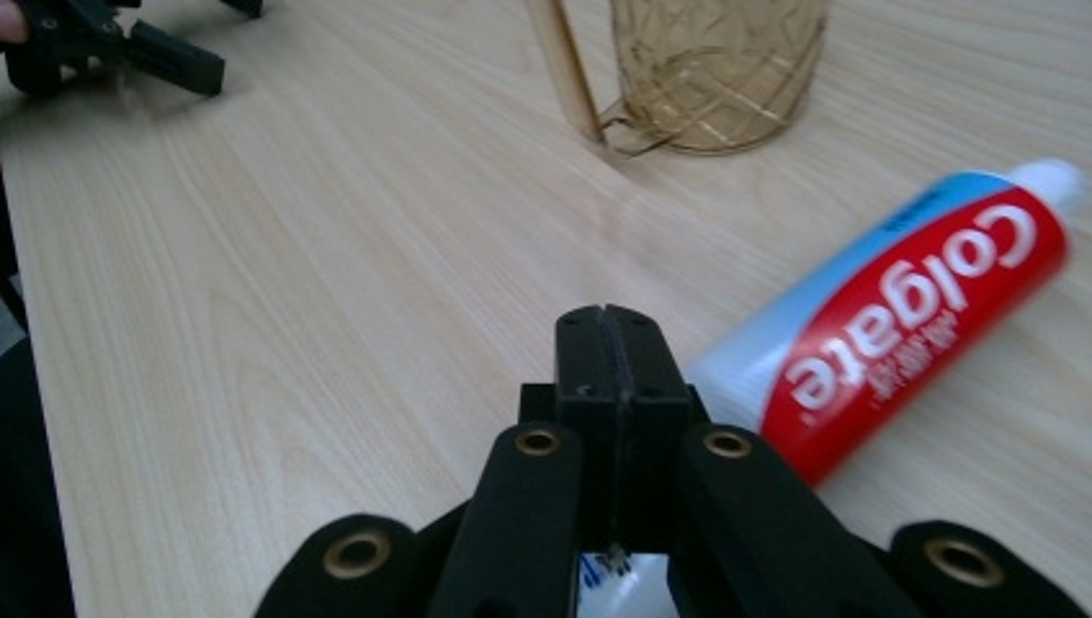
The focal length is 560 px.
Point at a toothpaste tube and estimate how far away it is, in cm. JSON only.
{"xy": [812, 374], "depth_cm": 12.3}
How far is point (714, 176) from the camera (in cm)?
20.4
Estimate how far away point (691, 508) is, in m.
0.07
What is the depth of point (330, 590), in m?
0.05
